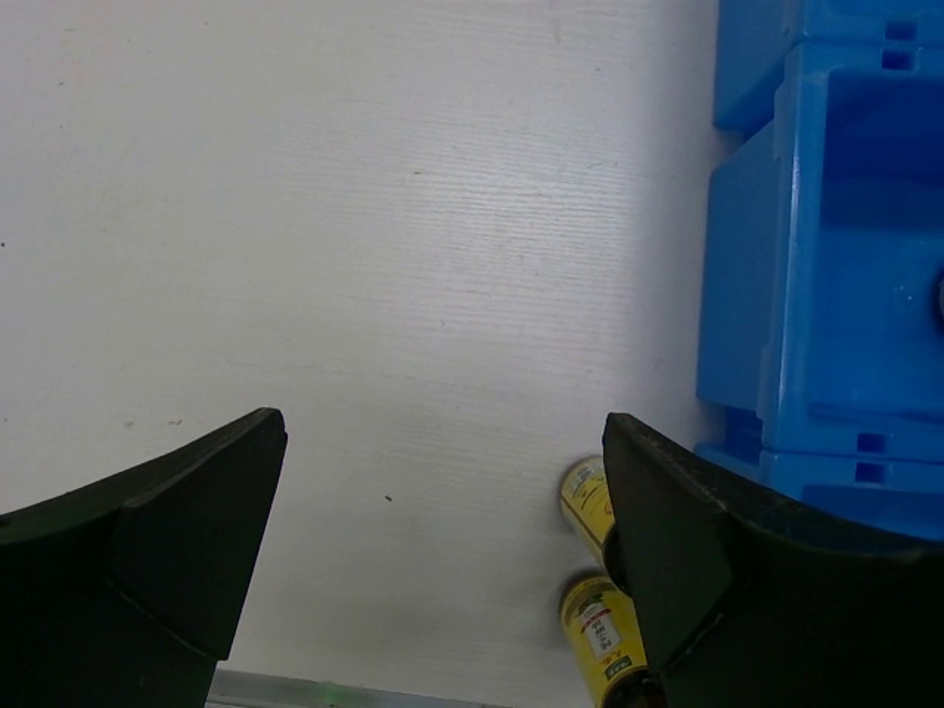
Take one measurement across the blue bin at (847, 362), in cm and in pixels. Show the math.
Physical size: about 15.1 cm
Opposite edges: (820, 44), (820, 453)
Size in the image = 453 - 44 = 409 px
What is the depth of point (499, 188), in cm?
32.6
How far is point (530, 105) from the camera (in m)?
0.33
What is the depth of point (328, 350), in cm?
32.9
